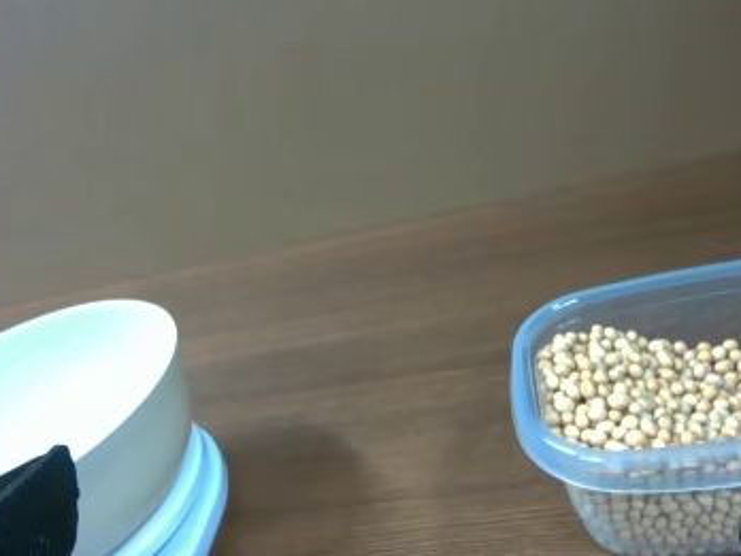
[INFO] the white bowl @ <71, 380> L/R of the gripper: left
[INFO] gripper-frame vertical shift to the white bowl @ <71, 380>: down 165 mm
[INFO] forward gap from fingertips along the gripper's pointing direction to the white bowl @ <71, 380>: 250 mm
